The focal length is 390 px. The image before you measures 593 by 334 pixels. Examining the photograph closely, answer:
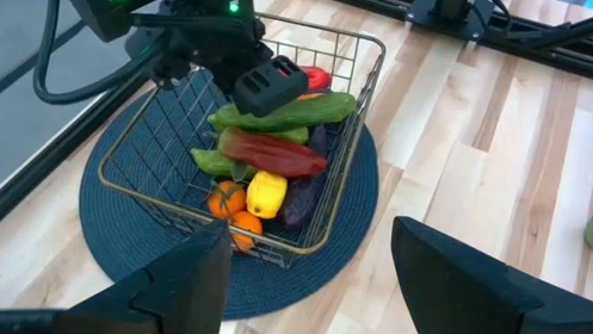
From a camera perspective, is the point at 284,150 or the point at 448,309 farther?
the point at 284,150

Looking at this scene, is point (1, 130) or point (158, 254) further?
point (1, 130)

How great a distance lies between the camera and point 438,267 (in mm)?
82

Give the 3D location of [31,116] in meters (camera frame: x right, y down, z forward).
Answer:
(-1.172, -0.224, 1.631)

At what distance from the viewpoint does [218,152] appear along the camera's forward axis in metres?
0.465

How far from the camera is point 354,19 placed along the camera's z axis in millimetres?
687

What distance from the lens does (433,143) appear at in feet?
1.755

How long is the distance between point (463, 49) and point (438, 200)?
30.2 cm

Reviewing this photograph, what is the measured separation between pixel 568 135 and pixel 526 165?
0.090 metres

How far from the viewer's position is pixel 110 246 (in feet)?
1.427

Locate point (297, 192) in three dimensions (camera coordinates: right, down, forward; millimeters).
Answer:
(0, 29, 442)

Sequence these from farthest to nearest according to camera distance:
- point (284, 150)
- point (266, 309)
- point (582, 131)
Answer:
point (582, 131), point (284, 150), point (266, 309)

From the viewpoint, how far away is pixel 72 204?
0.466 m

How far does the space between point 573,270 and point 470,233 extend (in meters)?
0.111

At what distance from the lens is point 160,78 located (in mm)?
304

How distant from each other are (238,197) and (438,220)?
0.787ft

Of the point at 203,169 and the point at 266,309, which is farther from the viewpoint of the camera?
the point at 203,169

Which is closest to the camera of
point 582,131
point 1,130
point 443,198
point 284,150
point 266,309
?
point 266,309

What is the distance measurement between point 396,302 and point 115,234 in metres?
0.328

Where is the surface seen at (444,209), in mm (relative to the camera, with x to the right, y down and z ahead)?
(179, 52, 479)

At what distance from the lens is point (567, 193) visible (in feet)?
1.629

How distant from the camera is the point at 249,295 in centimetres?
41.1

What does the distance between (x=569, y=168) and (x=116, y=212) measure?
1.901 ft
